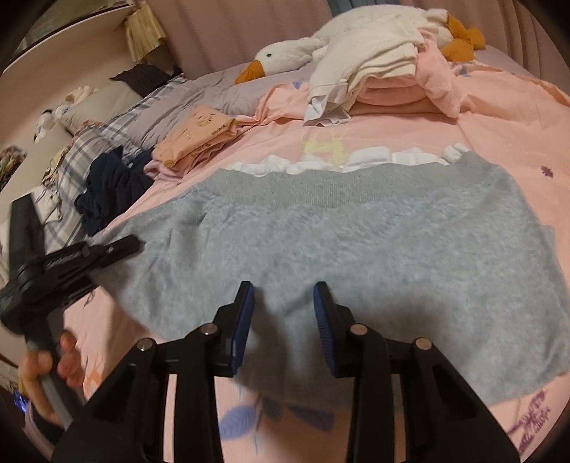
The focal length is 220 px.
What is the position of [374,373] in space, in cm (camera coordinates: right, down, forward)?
(2.8, 4.4, 5.4)

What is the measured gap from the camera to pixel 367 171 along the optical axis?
0.631 ft

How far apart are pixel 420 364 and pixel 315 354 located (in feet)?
0.212

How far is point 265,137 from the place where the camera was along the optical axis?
38.6 cm

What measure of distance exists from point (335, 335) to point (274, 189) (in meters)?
0.171

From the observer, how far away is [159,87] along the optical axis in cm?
85.2

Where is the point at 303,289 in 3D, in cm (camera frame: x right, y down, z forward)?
(1.0, 3.4, 12.9)

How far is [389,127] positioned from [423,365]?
0.328m

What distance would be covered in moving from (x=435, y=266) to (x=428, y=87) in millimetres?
274

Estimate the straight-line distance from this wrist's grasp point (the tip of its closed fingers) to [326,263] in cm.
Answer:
3.1

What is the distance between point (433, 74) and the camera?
192 millimetres

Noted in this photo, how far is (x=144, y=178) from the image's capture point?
0.445 m

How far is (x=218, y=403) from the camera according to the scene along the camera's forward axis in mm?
122

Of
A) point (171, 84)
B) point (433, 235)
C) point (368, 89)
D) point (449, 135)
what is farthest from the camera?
point (171, 84)

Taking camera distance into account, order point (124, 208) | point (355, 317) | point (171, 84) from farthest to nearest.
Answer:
1. point (171, 84)
2. point (124, 208)
3. point (355, 317)

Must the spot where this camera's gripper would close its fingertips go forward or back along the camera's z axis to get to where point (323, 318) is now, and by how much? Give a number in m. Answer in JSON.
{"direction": "back", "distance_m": 0.039}

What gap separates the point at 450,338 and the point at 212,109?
547mm

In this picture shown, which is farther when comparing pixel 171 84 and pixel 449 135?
pixel 171 84

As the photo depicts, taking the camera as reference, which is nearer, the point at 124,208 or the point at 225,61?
the point at 124,208

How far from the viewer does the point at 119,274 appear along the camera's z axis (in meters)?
0.160

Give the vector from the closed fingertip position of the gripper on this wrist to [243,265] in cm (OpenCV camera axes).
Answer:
(-3.3, -1.2, 3.2)

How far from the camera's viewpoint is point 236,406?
119mm

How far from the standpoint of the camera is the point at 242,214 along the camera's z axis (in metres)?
0.212

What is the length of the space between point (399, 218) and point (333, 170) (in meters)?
0.088

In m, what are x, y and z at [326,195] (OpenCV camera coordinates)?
(0.036, -0.034, 0.194)

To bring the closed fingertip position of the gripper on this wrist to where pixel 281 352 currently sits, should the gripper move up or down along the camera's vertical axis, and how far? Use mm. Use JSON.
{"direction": "down", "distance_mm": 33}

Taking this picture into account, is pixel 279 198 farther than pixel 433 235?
Yes
